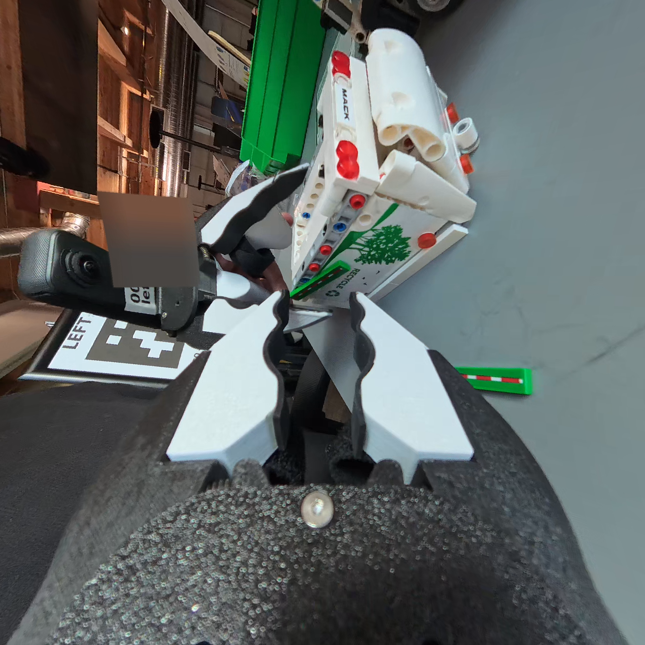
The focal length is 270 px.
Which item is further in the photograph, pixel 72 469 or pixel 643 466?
pixel 72 469

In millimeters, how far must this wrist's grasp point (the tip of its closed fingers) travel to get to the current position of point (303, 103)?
453

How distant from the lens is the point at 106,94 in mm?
4639

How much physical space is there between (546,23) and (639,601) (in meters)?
0.175

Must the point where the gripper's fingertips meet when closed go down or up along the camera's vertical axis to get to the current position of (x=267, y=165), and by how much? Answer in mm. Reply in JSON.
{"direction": "up", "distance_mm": 288}

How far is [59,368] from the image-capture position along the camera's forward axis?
46.4cm

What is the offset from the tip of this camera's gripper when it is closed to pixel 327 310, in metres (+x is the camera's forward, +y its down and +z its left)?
(0.009, 0.008, -0.004)

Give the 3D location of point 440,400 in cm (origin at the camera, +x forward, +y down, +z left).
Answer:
(7.5, 2.2, -3.3)

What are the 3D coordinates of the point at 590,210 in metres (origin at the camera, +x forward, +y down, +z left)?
(0.079, -0.032, -0.078)

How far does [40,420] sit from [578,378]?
384 millimetres

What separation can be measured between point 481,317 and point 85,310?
23.7 centimetres

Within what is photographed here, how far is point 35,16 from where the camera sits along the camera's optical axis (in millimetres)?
2581

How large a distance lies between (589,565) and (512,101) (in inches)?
6.04

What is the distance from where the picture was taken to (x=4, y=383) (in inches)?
97.84

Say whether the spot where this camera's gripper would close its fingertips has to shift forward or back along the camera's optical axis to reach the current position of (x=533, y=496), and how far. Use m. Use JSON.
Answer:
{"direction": "back", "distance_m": 0.097}

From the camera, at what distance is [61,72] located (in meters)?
2.792

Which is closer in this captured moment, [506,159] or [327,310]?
[506,159]

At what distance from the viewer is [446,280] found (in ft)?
0.415

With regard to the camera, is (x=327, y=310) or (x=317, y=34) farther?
(x=317, y=34)

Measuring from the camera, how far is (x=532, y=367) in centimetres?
8.7

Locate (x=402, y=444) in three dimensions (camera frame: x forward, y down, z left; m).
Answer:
(0.064, 0.029, -0.019)

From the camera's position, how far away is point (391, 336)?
100mm

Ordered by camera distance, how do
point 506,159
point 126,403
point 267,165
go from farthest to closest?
1. point 267,165
2. point 126,403
3. point 506,159

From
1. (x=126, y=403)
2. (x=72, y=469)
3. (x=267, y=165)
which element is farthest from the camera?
(x=267, y=165)

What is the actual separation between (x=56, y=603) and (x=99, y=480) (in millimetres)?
20

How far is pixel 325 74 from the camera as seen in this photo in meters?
0.394
